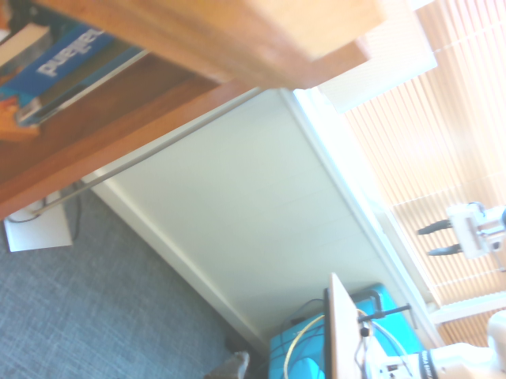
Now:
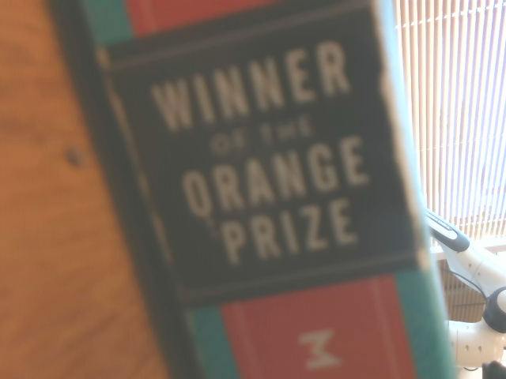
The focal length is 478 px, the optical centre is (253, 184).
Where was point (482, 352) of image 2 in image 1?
out of view
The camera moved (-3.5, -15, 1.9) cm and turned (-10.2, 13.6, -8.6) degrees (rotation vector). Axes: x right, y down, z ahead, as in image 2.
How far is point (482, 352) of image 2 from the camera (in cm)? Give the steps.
Same point in image 1: out of view, so can't triangulate
Depth ≈ 124.5 cm
